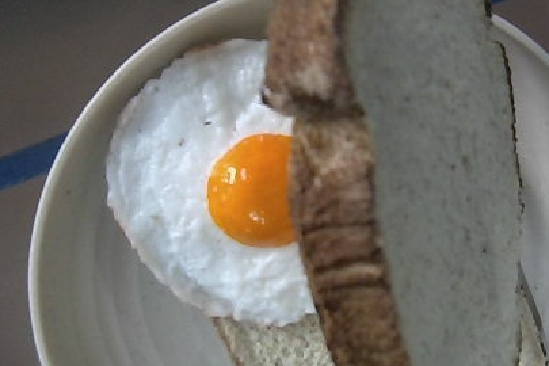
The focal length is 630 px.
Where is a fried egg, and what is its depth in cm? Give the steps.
Pixel: (197, 159)
Endpoints: (186, 53), (218, 316)
Size in pixels = sqrt((218 - 186)^2 + (316 - 53)^2) = 265 px
Actual size ≈ 8.2 cm
Distance = focal length * actual size / size in pixels = 630 * 8.2 / 265 = 19.5 cm
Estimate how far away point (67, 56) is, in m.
0.20
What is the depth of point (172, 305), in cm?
21.8
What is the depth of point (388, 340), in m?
0.12
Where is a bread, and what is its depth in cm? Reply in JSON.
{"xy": [387, 71], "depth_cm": 12.2}
